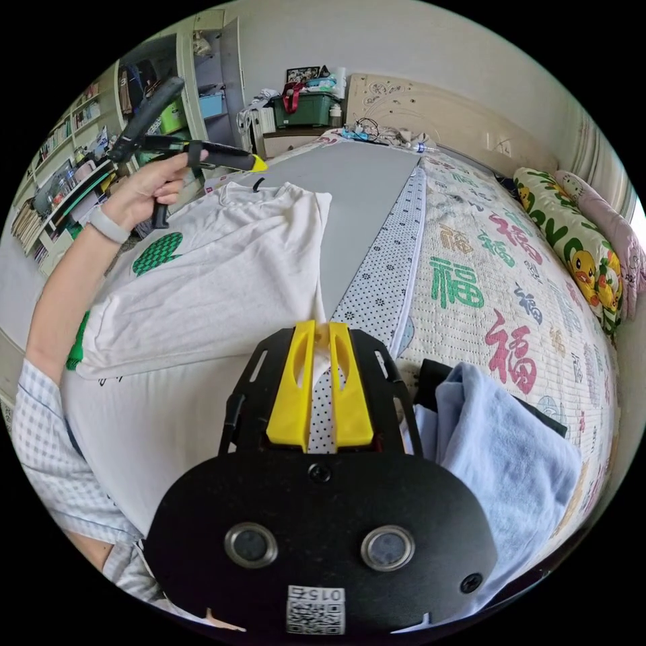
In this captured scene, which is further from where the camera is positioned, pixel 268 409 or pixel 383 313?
pixel 383 313

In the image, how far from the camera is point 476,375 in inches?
5.92

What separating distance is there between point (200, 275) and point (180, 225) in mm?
306

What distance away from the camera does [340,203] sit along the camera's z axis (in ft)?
1.389

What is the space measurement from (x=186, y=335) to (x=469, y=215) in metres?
0.812

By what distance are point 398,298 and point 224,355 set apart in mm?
266

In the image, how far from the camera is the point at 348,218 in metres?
0.386

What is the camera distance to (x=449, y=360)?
0.789 ft

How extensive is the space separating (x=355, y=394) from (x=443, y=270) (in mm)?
368

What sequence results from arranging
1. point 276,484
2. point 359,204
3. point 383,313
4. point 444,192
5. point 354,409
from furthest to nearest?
point 444,192 → point 359,204 → point 383,313 → point 354,409 → point 276,484

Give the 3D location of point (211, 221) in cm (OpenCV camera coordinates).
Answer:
(-28.5, -26.8, 39.9)

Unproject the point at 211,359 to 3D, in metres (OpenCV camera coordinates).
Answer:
(-0.145, 0.044, 0.223)

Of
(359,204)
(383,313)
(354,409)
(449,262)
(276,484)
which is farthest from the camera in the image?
(359,204)

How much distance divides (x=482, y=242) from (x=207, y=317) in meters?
0.664

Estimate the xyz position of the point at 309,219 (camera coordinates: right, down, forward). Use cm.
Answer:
(-2.6, -20.9, 34.1)

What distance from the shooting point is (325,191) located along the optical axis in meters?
0.463

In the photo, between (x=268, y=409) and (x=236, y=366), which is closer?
(x=268, y=409)

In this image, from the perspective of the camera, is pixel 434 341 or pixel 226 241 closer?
pixel 434 341

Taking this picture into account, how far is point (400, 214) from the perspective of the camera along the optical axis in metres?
0.412

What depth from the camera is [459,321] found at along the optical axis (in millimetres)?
272

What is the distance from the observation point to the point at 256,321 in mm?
250

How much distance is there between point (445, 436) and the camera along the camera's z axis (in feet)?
0.456

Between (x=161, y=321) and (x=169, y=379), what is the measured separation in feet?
0.356
